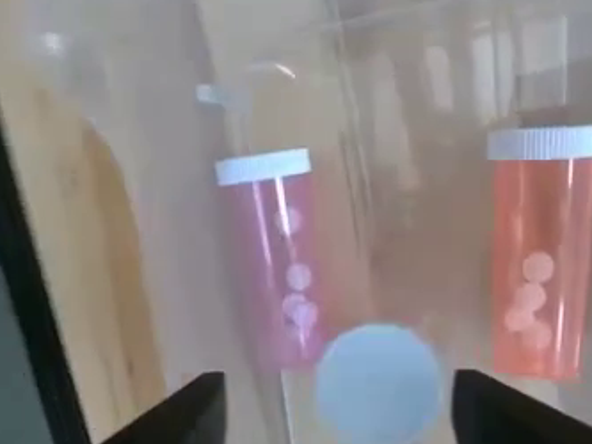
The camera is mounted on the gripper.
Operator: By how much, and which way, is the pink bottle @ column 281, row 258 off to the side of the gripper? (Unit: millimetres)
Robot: Left: 14 mm
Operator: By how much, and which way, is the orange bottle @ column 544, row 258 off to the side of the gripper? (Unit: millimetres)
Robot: Right: 60 mm
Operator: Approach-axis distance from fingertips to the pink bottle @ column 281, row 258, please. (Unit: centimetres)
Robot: 8.6 cm
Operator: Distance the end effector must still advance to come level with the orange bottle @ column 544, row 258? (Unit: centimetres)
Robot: 5.8 cm
